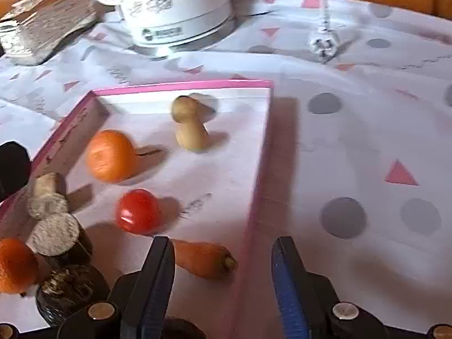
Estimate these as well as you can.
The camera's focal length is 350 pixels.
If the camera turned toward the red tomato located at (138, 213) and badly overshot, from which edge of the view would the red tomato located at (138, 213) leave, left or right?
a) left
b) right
b
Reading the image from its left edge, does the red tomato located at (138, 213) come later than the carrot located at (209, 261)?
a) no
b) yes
a
